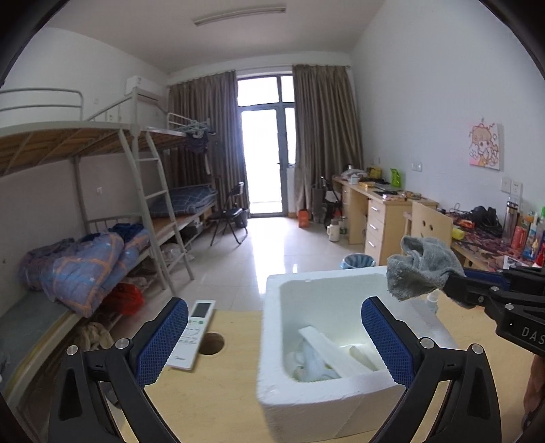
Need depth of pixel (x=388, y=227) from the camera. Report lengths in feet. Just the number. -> 4.8
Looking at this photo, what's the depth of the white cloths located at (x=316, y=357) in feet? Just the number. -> 0.7
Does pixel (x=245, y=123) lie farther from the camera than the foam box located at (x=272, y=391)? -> Yes.
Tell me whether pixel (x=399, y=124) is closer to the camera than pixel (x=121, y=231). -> No.
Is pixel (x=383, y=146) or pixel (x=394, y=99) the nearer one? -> pixel (x=394, y=99)
